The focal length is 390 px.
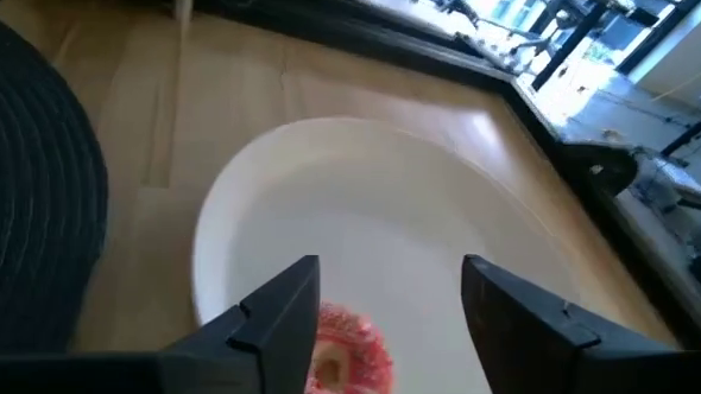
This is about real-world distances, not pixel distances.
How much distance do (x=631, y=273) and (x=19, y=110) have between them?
378 millimetres

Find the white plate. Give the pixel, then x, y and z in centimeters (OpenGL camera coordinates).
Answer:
[364, 215], at (0.8, -1.0, -20.9)

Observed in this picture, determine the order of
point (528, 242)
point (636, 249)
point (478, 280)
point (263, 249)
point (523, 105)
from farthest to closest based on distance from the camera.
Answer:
1. point (523, 105)
2. point (636, 249)
3. point (528, 242)
4. point (263, 249)
5. point (478, 280)

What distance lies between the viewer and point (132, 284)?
141 millimetres

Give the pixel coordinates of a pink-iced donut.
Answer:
(342, 363)

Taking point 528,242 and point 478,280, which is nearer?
point 478,280

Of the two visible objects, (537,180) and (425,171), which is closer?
(425,171)

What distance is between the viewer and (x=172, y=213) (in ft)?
0.55

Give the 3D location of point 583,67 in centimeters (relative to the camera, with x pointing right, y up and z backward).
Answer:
(221.7, 123.5, -361.4)

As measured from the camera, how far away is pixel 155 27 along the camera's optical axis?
0.25 m

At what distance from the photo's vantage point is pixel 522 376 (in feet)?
0.24

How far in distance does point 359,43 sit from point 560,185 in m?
0.21

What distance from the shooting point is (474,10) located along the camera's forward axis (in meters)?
3.03

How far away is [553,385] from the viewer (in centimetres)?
6.3

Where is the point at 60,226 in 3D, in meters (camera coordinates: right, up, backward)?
(-0.107, -0.011, -0.143)

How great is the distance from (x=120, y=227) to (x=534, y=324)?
152 millimetres

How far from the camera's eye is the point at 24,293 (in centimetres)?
12.5

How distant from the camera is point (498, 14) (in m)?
3.04

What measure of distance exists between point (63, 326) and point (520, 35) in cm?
366.4
